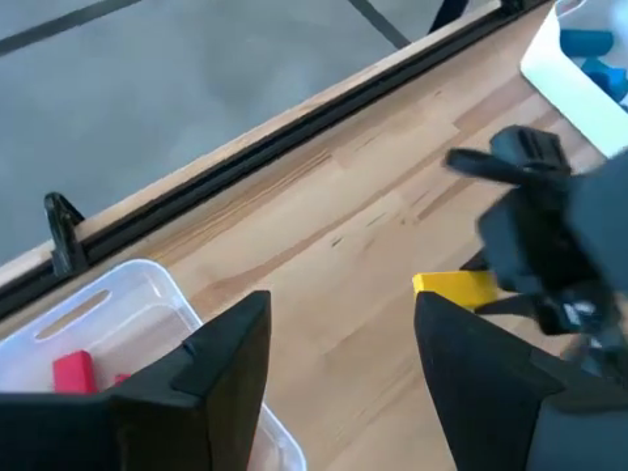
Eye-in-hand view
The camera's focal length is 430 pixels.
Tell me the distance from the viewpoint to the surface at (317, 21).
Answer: 176.4 cm
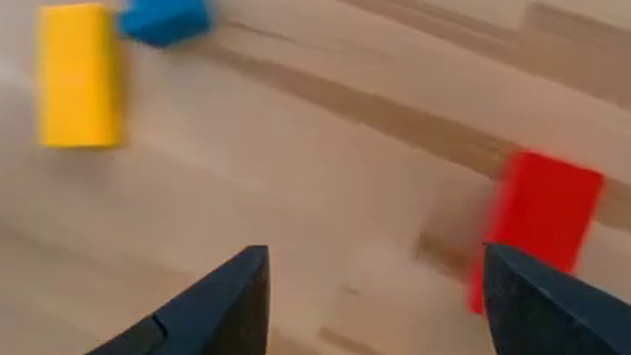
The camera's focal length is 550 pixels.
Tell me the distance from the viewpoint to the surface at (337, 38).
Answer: 23.1 cm
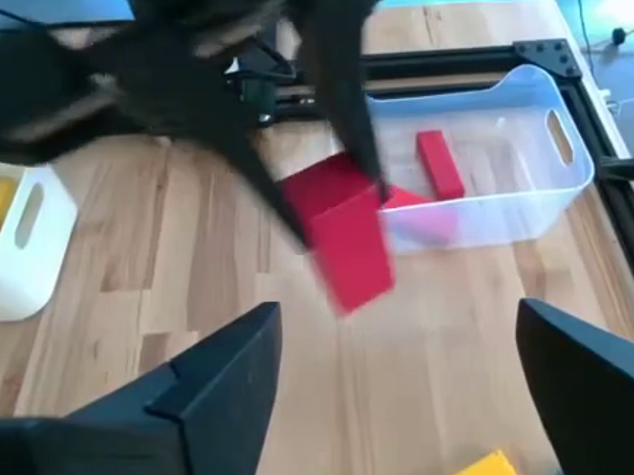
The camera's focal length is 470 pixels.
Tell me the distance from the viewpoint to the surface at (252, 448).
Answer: 8.9 cm
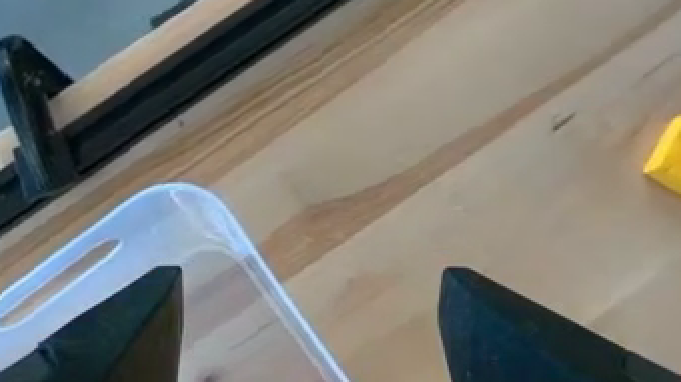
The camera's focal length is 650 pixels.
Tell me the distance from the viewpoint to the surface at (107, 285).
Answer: 28.0 cm
